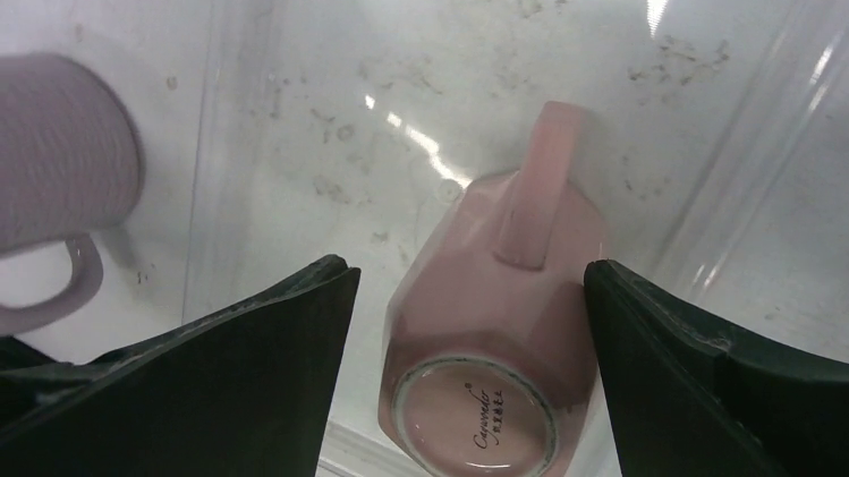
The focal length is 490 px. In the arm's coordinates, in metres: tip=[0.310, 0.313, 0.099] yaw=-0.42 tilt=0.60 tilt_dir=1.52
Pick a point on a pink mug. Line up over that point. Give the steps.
Pink mug: at (68, 143)
Where the gripper would land: (467, 264)
Error right in the picture ≈ -0.213 m
Error up in the picture ≈ 0.016 m
Picture right, in the arm's axes = (cos(yaw), sin(yaw)) = (cos(-0.42), sin(-0.42)) = (0.913, -0.408)
Picture up, in the arm's axes = (-sin(yaw), cos(yaw)) = (0.408, 0.913)
Move = error right * picture right + error up * picture up = -0.213 * (0.913, -0.408) + 0.016 * (0.408, 0.913) = (-0.188, 0.102) m
Goal = tip + move = (0.310, 0.313) + (-0.188, 0.102) = (0.122, 0.415) m
Distance to move = sqrt((-0.188)^2 + 0.102^2) = 0.214 m
Lined up already (within 0.02 m)? 0.214 >= 0.02, so no
